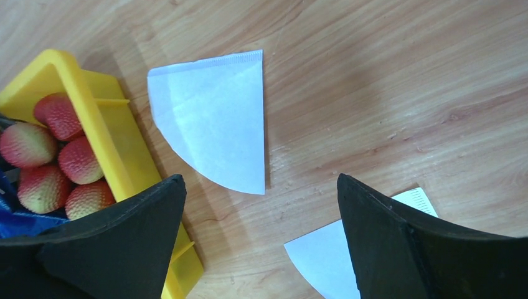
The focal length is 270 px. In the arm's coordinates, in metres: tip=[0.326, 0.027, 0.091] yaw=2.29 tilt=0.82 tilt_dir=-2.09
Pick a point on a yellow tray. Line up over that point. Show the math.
Yellow tray: pixel (106, 125)
Spot straight below the gripper: (286, 159)
Gap right in the image ≈ -0.142 m
Gap up in the image ≈ 0.030 m
Image right, in the arm's axes = (cos(yaw), sin(yaw)) = (cos(2.29), sin(2.29)) = (-0.659, 0.752)
Image up, in the arm's axes = (-sin(yaw), cos(yaw)) = (-0.752, -0.659)
Move = gap right * image right + gap up * image up = -0.142 * (-0.659, 0.752) + 0.030 * (-0.752, -0.659) = (0.071, -0.127) m
New position = tip + move = (0.326, 0.027) + (0.071, -0.127) = (0.397, -0.100) m
Length of the move = sqrt(0.071^2 + (-0.127)^2) = 0.145 m
Lined up to begin with (within 0.02 m)? 0.145 >= 0.02, so no
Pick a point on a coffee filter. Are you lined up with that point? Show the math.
Coffee filter: pixel (320, 261)
Spot straight below the gripper: (286, 159)
Gap right in the image ≈ 0.030 m
Gap up in the image ≈ -0.084 m
Image right, in the arm's axes = (cos(yaw), sin(yaw)) = (cos(2.29), sin(2.29)) = (-0.659, 0.752)
Image up, in the arm's axes = (-sin(yaw), cos(yaw)) = (-0.752, -0.659)
Move = gap right * image right + gap up * image up = 0.030 * (-0.659, 0.752) + (-0.084) * (-0.752, -0.659) = (0.043, 0.078) m
New position = tip + move = (0.326, 0.027) + (0.043, 0.078) = (0.369, 0.105) m
Length of the move = sqrt(0.043^2 + 0.078^2) = 0.089 m
Lined up (within 0.02 m)? 0.089 >= 0.02, so no
